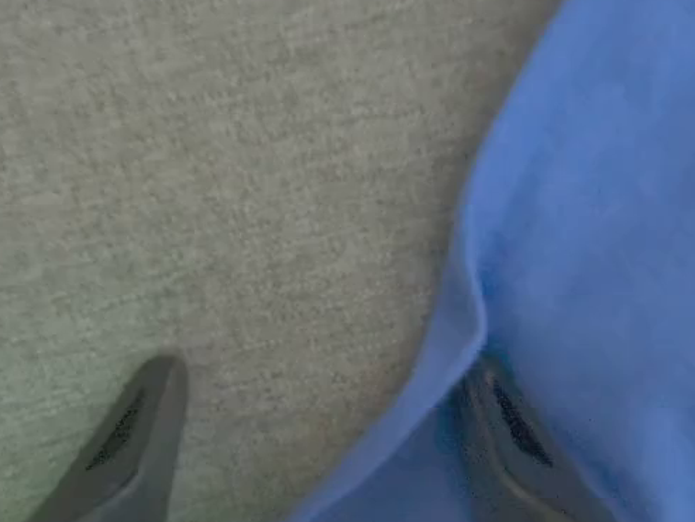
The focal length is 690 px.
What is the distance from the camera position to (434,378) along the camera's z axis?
0.317 feet

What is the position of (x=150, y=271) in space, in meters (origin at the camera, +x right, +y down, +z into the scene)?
(-0.027, 0.001, 0.093)

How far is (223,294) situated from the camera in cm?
9.4

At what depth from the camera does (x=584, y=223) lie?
0.11 m

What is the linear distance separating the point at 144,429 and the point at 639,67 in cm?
8.8

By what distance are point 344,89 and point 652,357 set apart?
5.9 cm

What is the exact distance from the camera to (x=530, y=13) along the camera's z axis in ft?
0.34

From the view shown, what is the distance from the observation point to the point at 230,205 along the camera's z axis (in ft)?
0.31

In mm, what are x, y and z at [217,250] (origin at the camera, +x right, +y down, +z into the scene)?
(-18, -2, 94)

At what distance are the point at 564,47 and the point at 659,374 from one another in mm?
49

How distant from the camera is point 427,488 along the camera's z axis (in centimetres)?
10.0

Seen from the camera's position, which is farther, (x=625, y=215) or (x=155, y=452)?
(x=625, y=215)

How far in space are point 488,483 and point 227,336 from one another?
40 millimetres

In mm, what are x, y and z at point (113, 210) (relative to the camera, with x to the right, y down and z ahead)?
(-32, -7, 92)

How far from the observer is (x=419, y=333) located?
0.10 meters

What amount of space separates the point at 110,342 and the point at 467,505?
0.06 m

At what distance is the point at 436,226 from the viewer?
0.10m

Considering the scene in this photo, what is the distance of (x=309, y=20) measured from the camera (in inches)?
3.85

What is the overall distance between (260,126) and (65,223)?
2.9 cm
